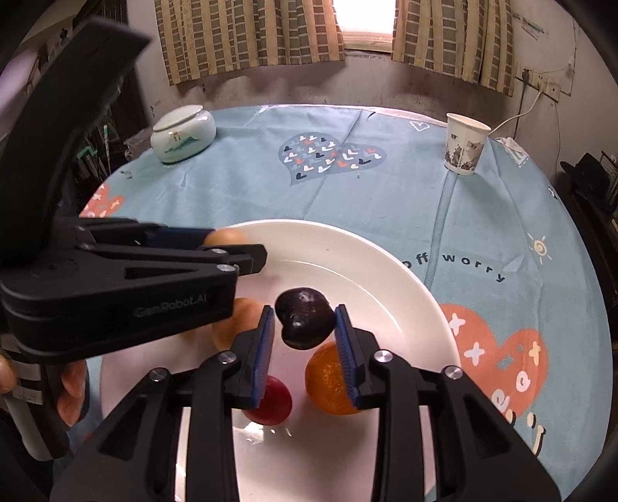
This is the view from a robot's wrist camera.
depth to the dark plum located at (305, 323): 10.3 cm
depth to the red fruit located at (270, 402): 11.4 cm
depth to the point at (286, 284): 18.8 cm
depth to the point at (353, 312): 16.8 cm
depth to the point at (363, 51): 65.0 cm
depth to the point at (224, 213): 26.7 cm
